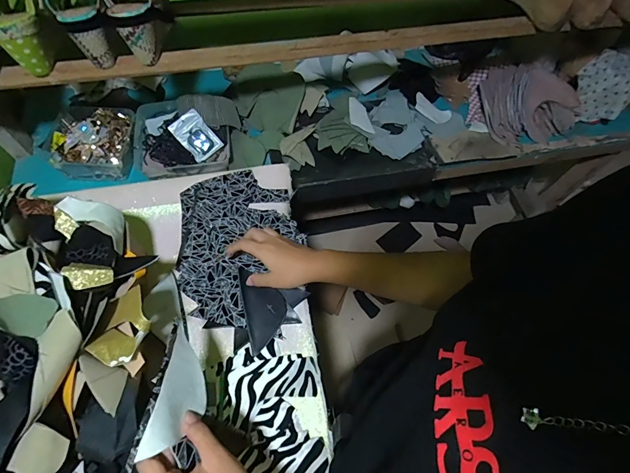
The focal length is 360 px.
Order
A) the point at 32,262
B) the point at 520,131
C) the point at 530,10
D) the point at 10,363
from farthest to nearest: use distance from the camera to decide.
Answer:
the point at 520,131, the point at 530,10, the point at 32,262, the point at 10,363

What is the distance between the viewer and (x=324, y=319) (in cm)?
131.8

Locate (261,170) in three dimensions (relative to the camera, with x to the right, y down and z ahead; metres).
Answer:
(-0.098, -0.120, 0.659)

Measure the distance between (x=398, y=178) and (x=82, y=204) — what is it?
2.156 ft

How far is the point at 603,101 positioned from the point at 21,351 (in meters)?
1.195

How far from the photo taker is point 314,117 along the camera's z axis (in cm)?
88.8

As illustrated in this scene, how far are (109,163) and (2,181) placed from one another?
24.9 centimetres

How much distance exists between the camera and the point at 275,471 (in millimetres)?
463

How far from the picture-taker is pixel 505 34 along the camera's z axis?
2.347 ft

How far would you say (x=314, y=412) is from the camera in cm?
50.7

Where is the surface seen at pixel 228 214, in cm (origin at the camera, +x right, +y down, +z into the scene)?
(-14.7, -3.8, 62.0)

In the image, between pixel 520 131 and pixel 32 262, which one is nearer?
pixel 32 262

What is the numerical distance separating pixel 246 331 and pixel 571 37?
1.063 m

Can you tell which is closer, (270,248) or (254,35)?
(270,248)

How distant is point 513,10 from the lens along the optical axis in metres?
0.709

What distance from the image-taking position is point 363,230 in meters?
1.501

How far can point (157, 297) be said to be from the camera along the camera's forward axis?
535mm

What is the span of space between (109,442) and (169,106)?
2.347 feet

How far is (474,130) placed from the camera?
90.9cm

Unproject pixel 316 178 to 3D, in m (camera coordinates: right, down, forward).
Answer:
(0.004, -0.134, 0.836)

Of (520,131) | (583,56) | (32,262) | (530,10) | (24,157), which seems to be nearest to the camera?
(32,262)

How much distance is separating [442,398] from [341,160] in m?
0.708

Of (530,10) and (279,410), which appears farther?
(530,10)
